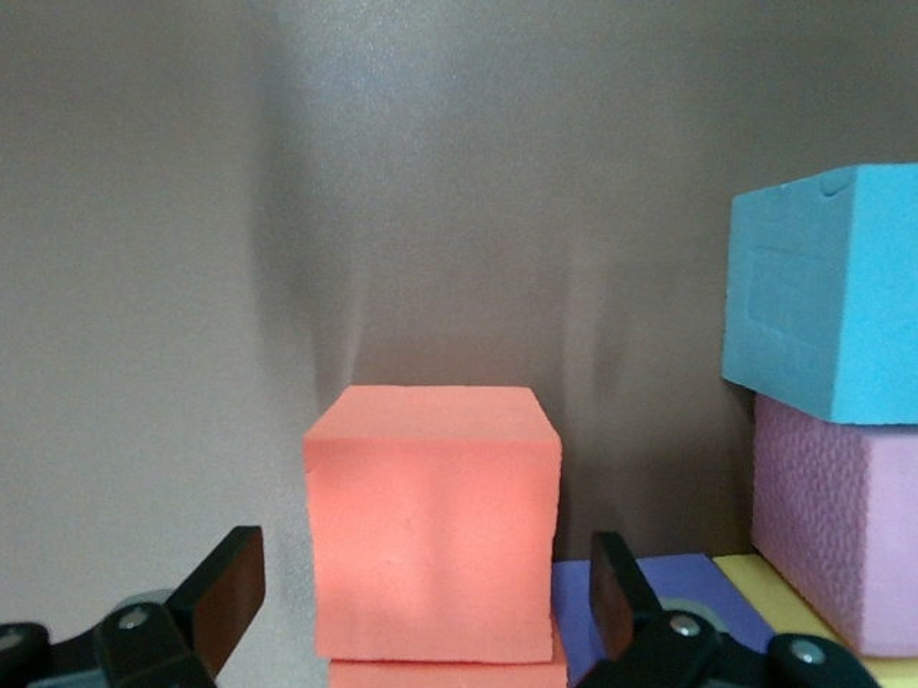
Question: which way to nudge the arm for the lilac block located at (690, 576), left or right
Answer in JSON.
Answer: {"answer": "right"}

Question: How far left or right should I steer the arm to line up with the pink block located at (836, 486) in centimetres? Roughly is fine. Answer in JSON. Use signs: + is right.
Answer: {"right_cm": 11}

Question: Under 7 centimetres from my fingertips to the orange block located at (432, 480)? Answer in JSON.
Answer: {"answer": true}

